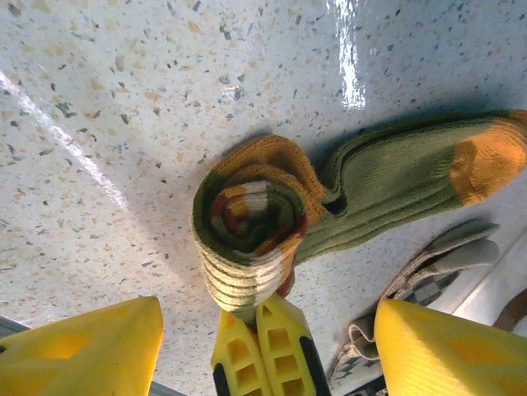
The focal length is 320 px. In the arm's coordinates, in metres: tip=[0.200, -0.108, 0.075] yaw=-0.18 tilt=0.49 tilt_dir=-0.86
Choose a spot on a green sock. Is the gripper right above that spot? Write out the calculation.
Green sock: pixel (272, 210)
Where the gripper would land: (222, 209)
Gap right in the image ≈ 0.018 m
Gap up in the image ≈ -0.004 m
Image right, in the arm's axes = (cos(yaw), sin(yaw)) = (cos(-0.18), sin(-0.18)) = (0.984, -0.179)
Image up, in the arm's axes = (-sin(yaw), cos(yaw)) = (0.179, 0.984)
Move = gap right · image right + gap up · image up = 0.018 · (0.984, -0.179) + (-0.004) · (0.179, 0.984) = (0.017, -0.007) m
New position = tip + move = (0.200, -0.108) + (0.017, -0.007) = (0.217, -0.115) m
Length of the move = √(0.017² + (-0.007)²) = 0.018 m
Lined up (within 0.02 m)? 0.018 < 0.02, so yes
